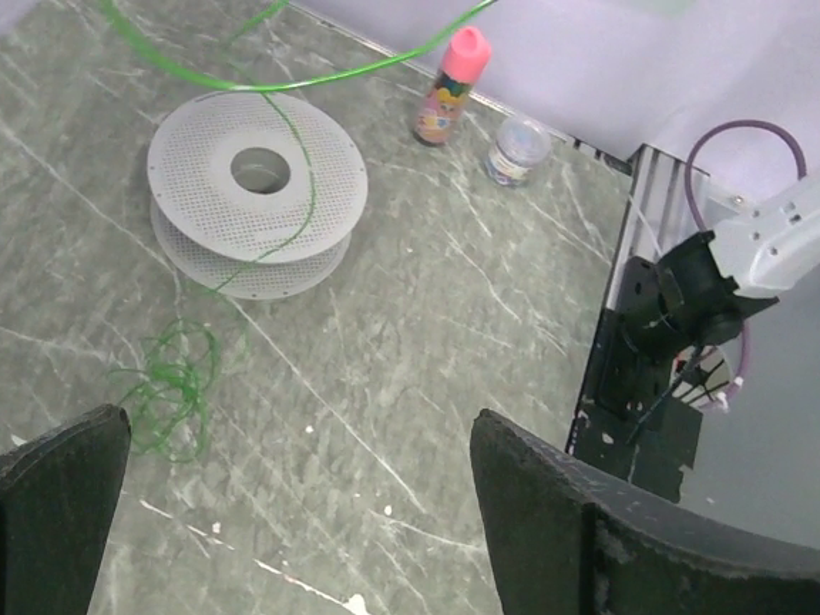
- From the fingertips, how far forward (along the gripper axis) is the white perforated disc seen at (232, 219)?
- 0.337 metres.
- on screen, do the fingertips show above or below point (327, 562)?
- Above.
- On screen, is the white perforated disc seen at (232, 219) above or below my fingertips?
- Above.
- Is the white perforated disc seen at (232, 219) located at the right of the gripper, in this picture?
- No.
